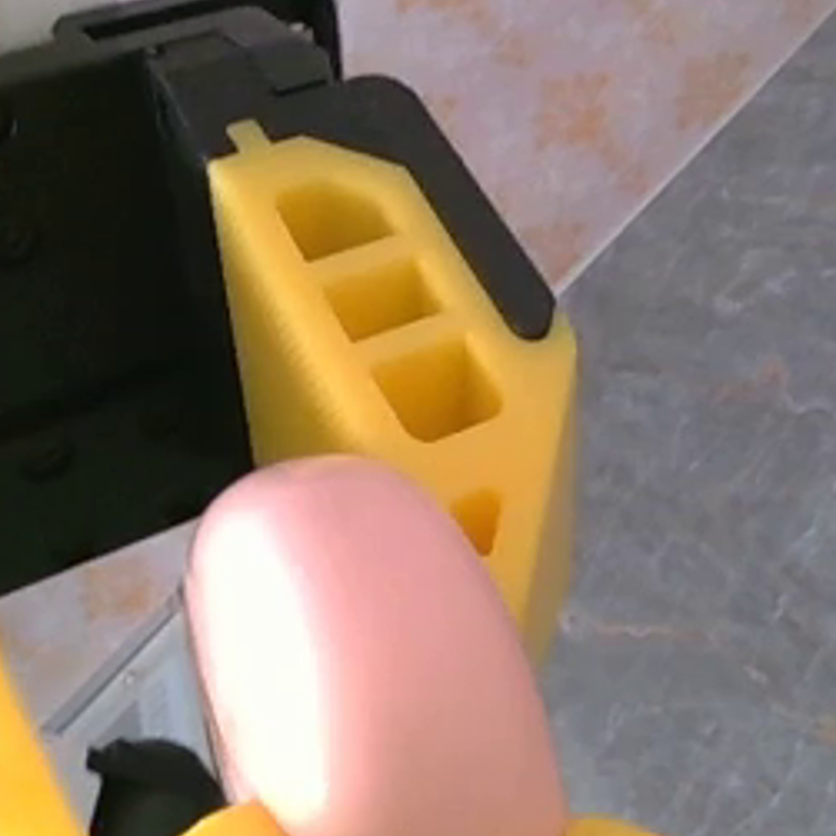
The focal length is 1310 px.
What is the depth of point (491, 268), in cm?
13.2
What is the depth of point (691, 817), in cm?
49.8
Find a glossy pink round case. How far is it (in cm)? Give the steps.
Location: (371, 707)
Opposite edges: (270, 811), (545, 712)
Apparent span = √((545 - 270)² + (811 - 712)²) = 292 px
Actual span ≈ 1.9 cm
Distance = focal length × actual span / apparent span = 1310 × 1.9 / 292 = 8.5 cm
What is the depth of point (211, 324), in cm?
15.4
